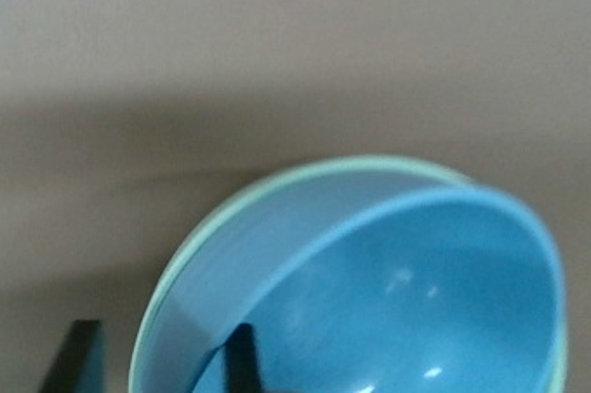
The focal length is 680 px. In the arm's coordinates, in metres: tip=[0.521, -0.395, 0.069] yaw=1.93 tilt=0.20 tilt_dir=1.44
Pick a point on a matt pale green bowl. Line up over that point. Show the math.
Matt pale green bowl: at (336, 176)
Spot straight below the gripper: (160, 358)
Offset right in the picture ≈ 0.069 m
Offset up in the picture ≈ 0.025 m
Picture right, in the arm's axes = (cos(yaw), sin(yaw)) = (cos(1.93), sin(1.93)) = (-0.352, 0.936)
Picture up, in the arm's axes = (-sin(yaw), cos(yaw)) = (-0.936, -0.352)
Move = offset right × picture right + offset up × picture up = 0.069 × (-0.352, 0.936) + 0.025 × (-0.936, -0.352) = (-0.048, 0.056) m
Goal = tip + move = (0.521, -0.395) + (-0.048, 0.056) = (0.473, -0.339) m
Length of the move = √((-0.048)² + 0.056²) = 0.074 m
Lined up to begin with (within 0.02 m)? 0.074 ≥ 0.02, so no
